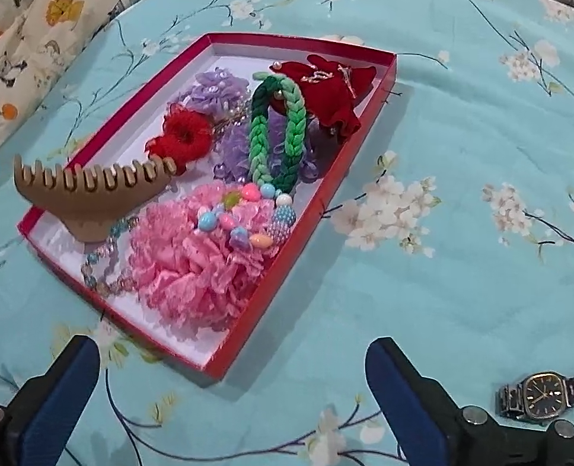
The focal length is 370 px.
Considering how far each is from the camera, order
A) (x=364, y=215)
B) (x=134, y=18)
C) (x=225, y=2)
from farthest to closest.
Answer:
(x=134, y=18) > (x=225, y=2) > (x=364, y=215)

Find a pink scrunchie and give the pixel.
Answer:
(199, 265)

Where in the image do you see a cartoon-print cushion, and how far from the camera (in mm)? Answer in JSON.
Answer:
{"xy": [9, 28], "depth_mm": 360}

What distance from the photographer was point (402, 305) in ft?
0.638

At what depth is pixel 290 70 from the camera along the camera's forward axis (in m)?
0.280

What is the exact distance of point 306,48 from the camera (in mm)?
319

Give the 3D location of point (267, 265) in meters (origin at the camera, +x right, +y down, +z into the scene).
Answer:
(-0.010, 0.017, 0.194)

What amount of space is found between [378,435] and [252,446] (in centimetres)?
6.1

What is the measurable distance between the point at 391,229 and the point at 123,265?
0.588 ft

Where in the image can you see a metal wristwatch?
(552, 390)

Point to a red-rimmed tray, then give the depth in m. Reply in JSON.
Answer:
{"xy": [348, 151], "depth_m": 0.235}

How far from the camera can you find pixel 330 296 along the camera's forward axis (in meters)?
0.203

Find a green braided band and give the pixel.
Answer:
(276,129)

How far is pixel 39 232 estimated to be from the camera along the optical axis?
0.257 metres

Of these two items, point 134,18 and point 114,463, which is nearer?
point 114,463

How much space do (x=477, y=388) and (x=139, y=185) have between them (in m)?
0.252

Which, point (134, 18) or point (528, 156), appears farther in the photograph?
point (134, 18)

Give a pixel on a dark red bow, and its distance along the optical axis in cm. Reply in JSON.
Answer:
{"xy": [332, 93], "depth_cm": 23.1}

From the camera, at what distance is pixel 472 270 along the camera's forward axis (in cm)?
20.0

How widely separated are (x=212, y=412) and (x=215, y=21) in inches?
16.29

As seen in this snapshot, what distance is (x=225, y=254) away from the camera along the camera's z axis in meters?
0.190

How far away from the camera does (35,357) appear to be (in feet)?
0.623

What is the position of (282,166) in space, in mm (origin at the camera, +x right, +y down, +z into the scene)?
(-2, -40, 222)
